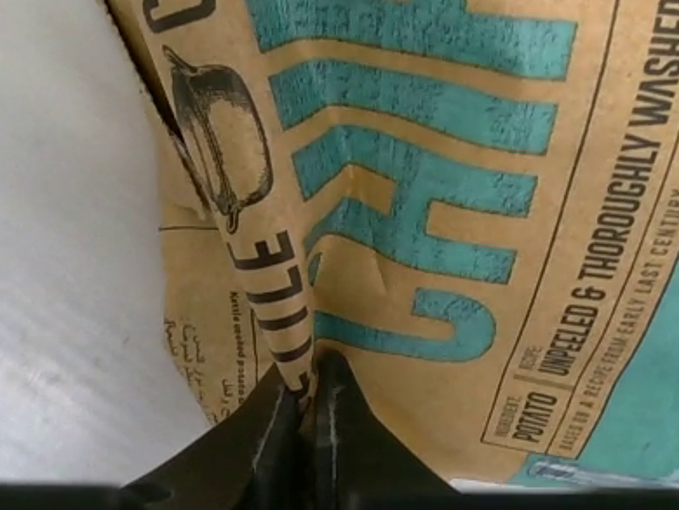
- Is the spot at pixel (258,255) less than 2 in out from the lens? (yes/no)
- No.
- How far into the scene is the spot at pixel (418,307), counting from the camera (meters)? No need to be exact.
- 0.14 m.
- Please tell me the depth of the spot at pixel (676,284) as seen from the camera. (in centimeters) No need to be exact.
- 14 cm.
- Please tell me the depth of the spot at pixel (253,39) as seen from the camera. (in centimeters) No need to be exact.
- 12 cm.
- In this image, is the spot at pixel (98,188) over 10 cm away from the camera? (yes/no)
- Yes.
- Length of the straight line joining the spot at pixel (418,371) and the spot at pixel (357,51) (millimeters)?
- 67 mm.
